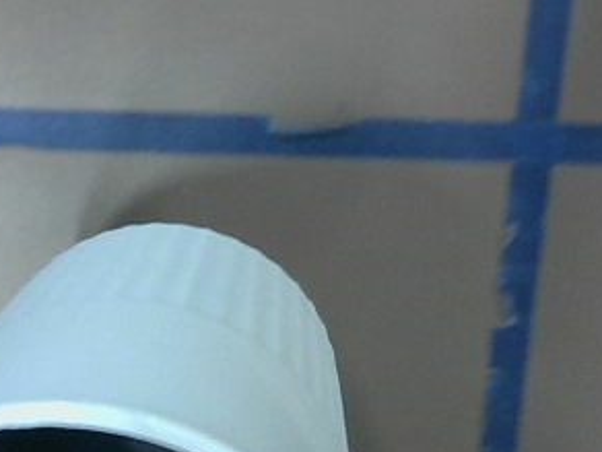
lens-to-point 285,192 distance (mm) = 238
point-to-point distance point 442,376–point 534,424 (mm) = 28
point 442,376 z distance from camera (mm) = 249
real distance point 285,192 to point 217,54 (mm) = 38
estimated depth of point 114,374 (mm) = 127
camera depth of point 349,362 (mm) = 249
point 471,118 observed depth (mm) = 232
